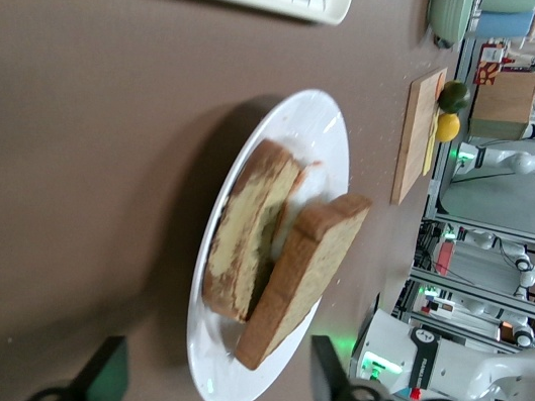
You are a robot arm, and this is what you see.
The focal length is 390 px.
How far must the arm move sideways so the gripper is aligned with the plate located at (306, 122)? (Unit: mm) right 53 millimetres
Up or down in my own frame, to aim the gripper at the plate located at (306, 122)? up
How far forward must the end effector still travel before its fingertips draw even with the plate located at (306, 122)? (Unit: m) 0.114 metres
